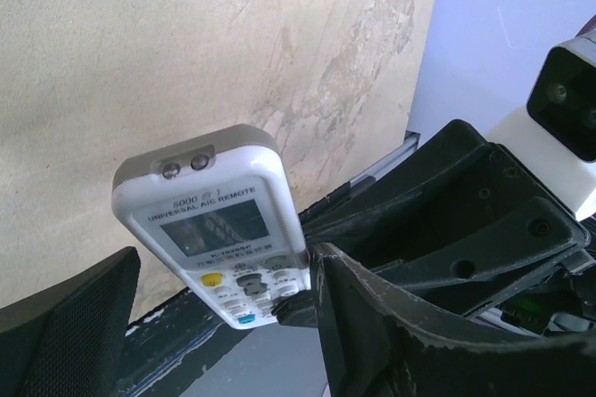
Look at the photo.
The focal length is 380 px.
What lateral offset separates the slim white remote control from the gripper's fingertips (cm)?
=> left 0.5
